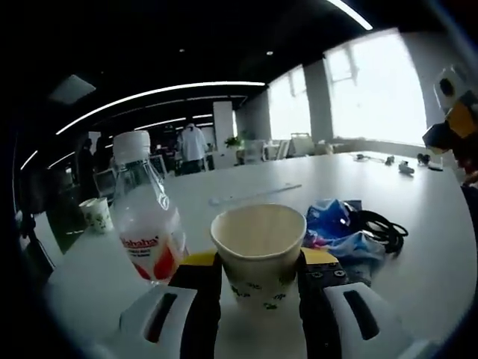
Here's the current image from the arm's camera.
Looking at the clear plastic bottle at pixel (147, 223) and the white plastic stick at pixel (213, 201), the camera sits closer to the clear plastic bottle.
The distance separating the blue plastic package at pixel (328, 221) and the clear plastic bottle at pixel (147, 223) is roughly twenty-four centimetres.
